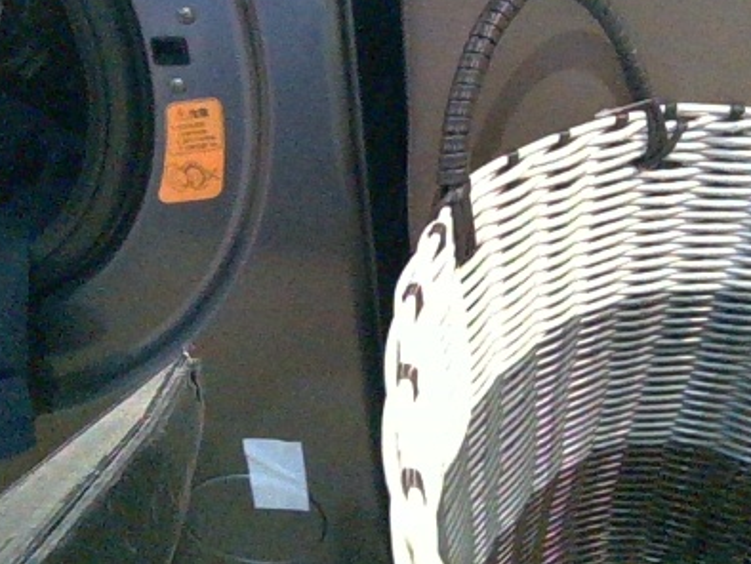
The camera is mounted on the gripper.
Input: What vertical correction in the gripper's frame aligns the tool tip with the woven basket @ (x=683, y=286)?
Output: 15.1cm down
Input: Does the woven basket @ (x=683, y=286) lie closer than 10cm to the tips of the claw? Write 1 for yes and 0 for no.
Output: 0
